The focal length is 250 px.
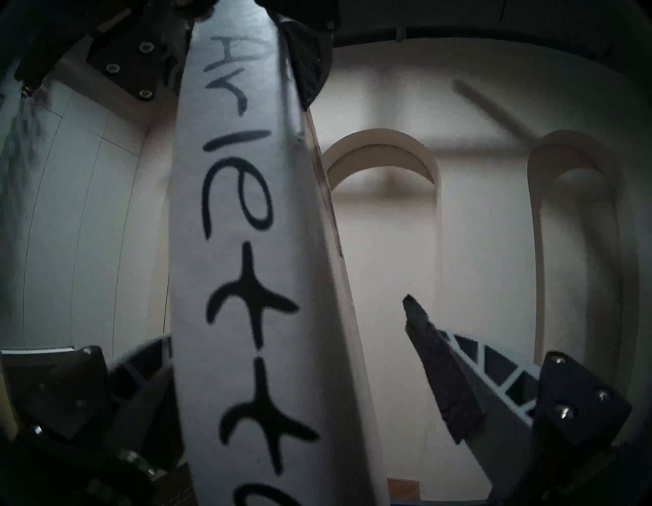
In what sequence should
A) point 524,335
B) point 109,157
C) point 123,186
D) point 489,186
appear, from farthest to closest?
1. point 123,186
2. point 109,157
3. point 489,186
4. point 524,335

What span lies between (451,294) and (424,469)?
0.979 m

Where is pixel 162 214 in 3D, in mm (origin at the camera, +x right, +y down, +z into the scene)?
(-1320, -327, 1927)

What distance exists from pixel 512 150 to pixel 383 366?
1.491 metres

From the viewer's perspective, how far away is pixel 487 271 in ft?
4.009

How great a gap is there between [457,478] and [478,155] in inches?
71.34

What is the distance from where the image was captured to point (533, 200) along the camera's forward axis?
136.6cm

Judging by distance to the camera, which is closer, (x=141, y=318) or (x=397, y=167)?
(x=397, y=167)

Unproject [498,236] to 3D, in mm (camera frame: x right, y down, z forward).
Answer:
(935, -95, 1232)

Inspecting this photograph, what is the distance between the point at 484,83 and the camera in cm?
137.0

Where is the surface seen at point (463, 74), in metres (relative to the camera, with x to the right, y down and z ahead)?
(0.928, -1.186, 1.418)

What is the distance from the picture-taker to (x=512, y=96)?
1.308 metres

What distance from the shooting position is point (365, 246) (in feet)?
5.316

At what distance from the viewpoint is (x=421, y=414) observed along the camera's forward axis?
1.351m

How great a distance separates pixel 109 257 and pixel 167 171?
2.884 feet

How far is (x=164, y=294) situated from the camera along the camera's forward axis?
198.2 centimetres

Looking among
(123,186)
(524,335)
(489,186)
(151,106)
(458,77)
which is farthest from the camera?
(151,106)

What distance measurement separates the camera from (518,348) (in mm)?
1114

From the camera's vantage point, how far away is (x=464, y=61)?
56.13 inches

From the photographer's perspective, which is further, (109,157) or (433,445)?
(109,157)

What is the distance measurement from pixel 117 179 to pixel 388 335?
8.130 feet

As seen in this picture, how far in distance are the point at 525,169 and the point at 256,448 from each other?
5.689 feet

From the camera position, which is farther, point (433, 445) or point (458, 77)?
point (458, 77)
